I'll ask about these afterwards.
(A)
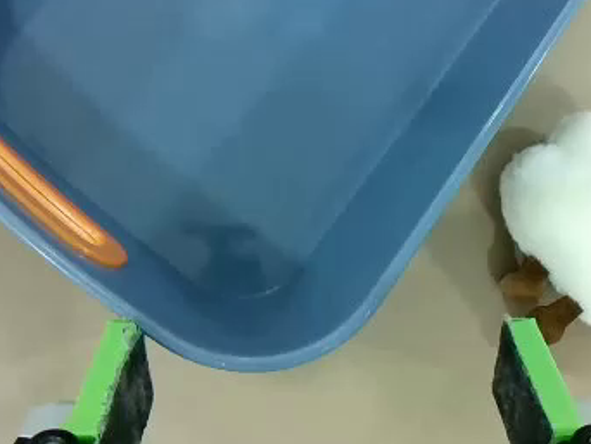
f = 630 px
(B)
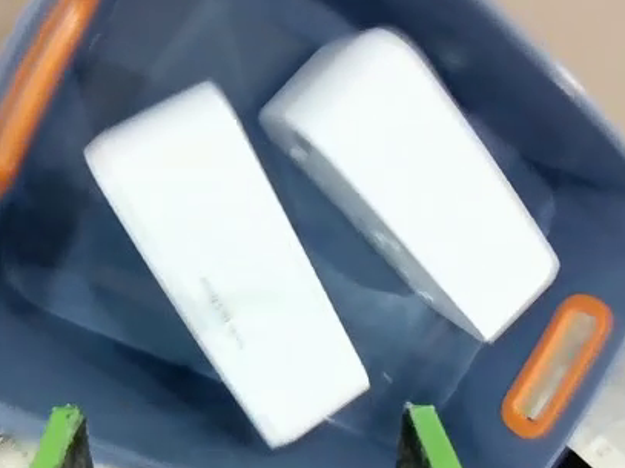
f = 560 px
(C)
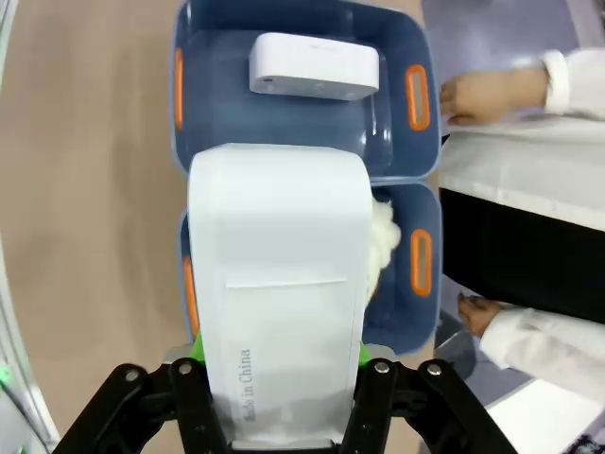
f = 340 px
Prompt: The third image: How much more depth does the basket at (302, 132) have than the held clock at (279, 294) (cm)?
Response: Approx. 29.1cm.

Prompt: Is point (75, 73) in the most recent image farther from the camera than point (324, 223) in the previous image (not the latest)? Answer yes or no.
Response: Yes.

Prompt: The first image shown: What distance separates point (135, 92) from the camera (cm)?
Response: Approx. 26.2cm.

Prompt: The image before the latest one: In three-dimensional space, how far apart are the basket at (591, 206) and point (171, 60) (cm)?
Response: Approx. 22.7cm.

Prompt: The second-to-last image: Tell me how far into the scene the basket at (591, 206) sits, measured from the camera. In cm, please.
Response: Approx. 27.7cm.

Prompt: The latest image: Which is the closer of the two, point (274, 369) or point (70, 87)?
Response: Point (274, 369).

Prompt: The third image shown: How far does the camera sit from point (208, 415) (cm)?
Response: Approx. 8.4cm.

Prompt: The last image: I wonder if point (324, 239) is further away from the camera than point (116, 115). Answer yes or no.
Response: No.

